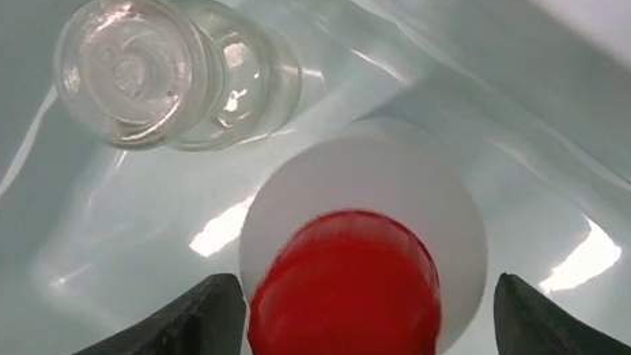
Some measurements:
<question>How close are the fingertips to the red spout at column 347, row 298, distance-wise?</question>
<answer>Approx. 6 cm</answer>
